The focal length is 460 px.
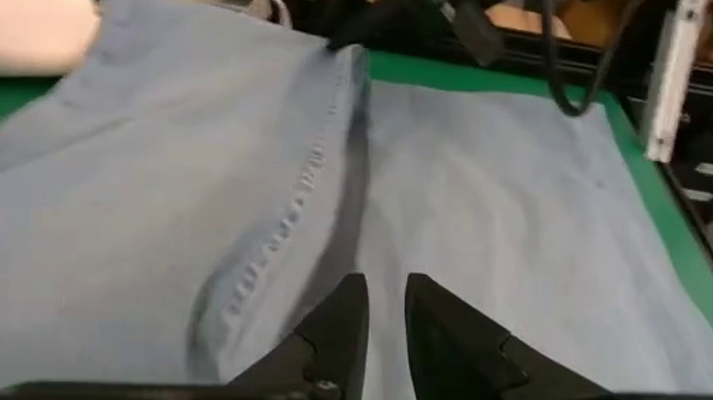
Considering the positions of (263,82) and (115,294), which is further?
(263,82)

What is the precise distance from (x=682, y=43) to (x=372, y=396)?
0.429 m

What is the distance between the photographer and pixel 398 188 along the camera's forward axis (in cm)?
35.0

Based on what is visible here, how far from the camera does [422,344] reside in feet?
0.284

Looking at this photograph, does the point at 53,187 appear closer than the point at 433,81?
Yes

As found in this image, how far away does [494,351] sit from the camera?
0.223 feet

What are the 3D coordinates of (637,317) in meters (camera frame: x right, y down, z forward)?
(0.188, 0.079, 0.314)

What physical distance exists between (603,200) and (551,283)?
0.117m

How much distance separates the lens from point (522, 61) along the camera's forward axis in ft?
1.651

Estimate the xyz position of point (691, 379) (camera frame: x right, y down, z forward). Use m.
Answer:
(0.206, 0.111, 0.289)

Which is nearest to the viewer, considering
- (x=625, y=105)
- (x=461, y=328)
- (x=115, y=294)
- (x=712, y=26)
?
(x=461, y=328)

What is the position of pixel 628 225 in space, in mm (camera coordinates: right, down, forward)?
(217, 21, 377)

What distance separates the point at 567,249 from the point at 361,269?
161mm

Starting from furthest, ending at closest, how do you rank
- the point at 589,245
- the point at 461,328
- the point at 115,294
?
the point at 589,245
the point at 115,294
the point at 461,328

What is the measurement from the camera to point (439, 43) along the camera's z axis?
0.492 meters

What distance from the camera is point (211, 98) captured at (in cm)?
35.1

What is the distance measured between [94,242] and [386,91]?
28.2cm

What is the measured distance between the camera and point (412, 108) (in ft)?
1.379

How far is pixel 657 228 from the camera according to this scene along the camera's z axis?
0.382 meters

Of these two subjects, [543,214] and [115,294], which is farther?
[543,214]

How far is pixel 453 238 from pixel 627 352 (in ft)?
0.421

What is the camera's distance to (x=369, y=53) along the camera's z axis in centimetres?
48.7

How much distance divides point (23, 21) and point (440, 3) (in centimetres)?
34.8
